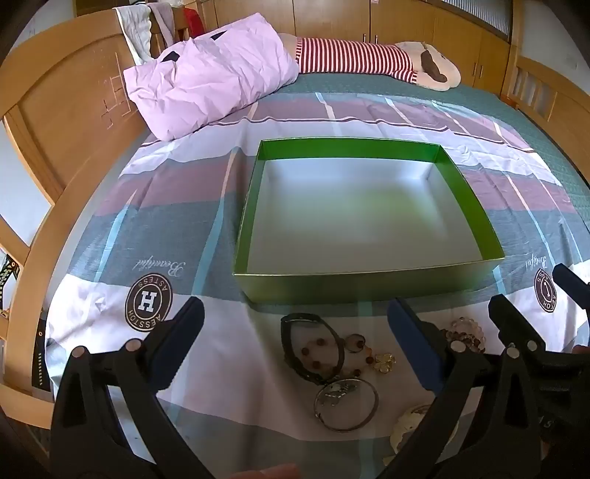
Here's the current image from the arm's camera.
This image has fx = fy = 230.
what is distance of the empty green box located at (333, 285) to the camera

19.0 cm

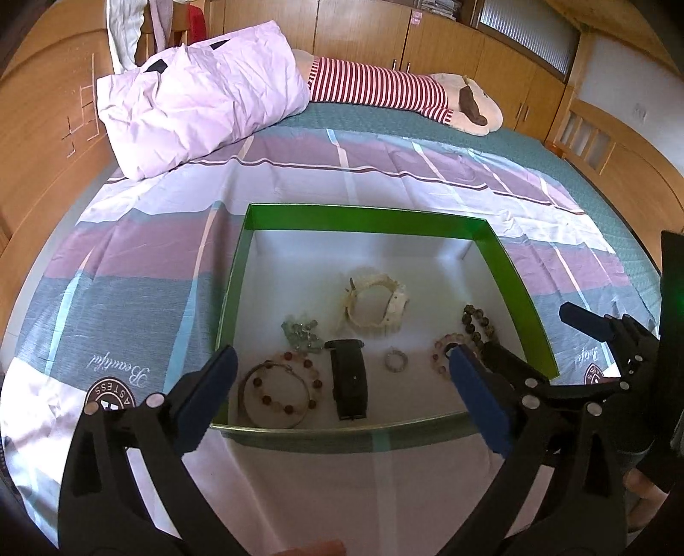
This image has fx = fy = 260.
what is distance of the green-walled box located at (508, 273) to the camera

24.7 cm

